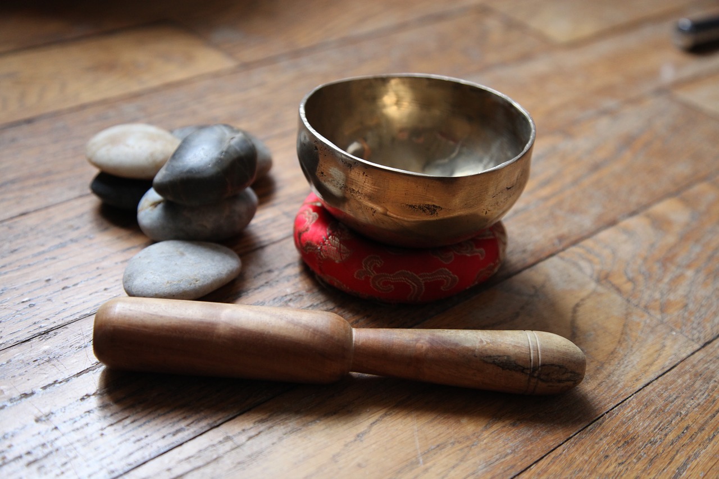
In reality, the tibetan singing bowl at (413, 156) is 111 millimetres wide.
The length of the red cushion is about 90 millimetres.
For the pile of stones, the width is 79 millimetres.
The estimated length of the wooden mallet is 195 millimetres.
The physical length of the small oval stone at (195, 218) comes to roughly 55 millimetres.
